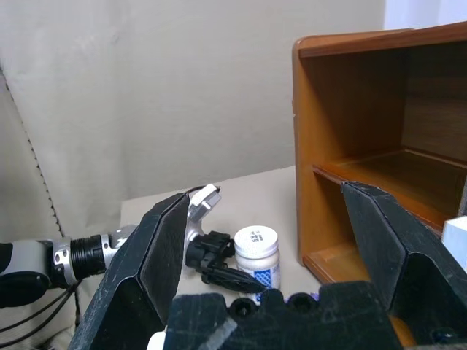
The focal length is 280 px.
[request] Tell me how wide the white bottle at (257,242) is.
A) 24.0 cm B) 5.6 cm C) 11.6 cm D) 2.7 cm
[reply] B
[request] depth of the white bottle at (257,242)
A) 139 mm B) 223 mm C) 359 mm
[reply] C
